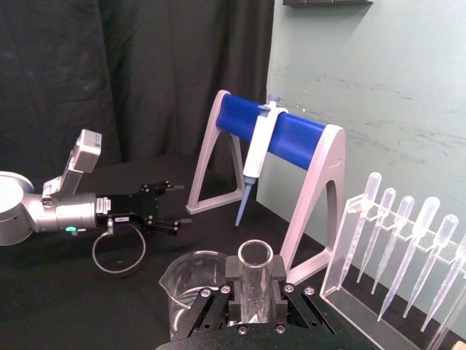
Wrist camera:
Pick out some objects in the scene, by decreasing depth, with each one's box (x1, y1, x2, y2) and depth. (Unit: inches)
- clear acrylic rack: [320, 195, 466, 350]; 18.0 in
- white and blue micropipette: [235, 96, 288, 227]; 18.0 in
- blue and white pipette stand: [186, 90, 346, 284]; 16.0 in
- glass beaker: [159, 251, 226, 338]; 14.7 in
- plastic transfer pipette: [338, 172, 382, 289]; 14.5 in
- plastic transfer pipette: [357, 187, 396, 283]; 14.0 in
- plastic transfer pipette: [371, 196, 414, 294]; 13.3 in
- plastic transfer pipette: [378, 197, 440, 321]; 12.4 in
- plastic transfer pipette: [403, 214, 459, 318]; 12.0 in

